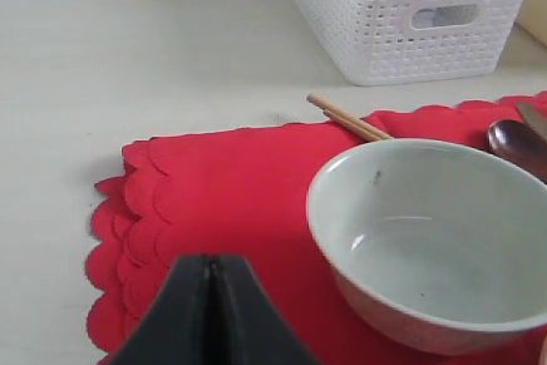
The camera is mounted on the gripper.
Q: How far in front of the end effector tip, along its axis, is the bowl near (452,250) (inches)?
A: 8.0in
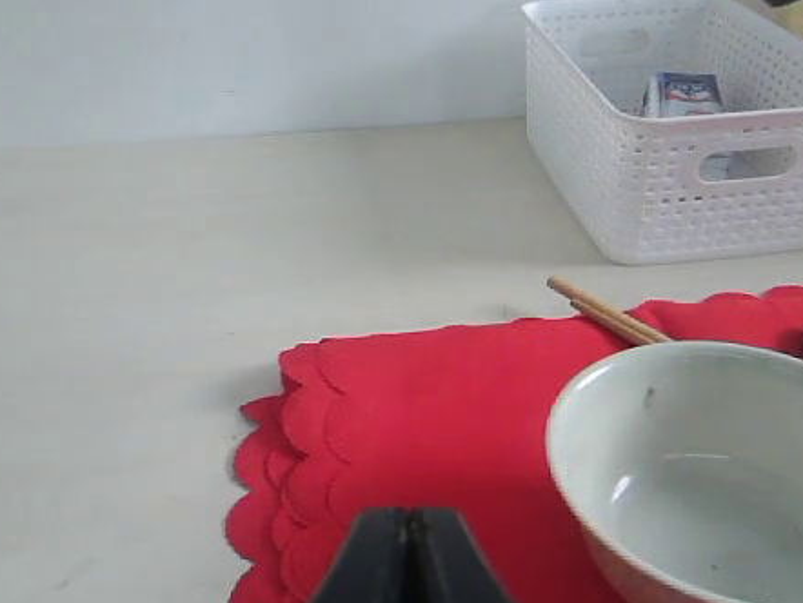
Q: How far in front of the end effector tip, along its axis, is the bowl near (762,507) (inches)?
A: 7.9in
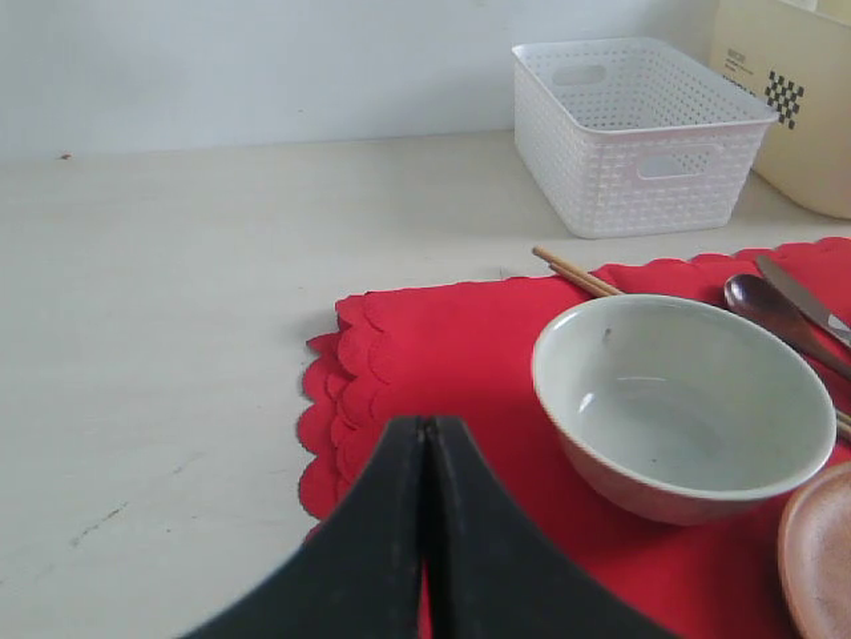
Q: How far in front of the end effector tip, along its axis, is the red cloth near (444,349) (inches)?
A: 9.9in
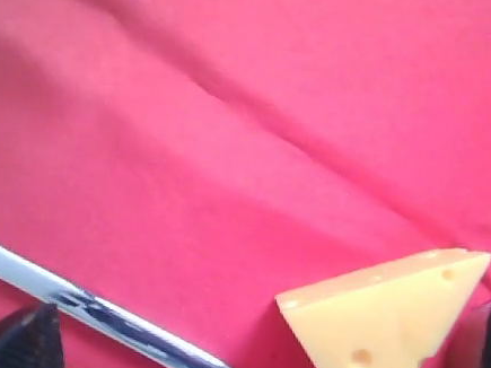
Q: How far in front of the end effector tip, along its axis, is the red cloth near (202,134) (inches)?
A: 3.7in
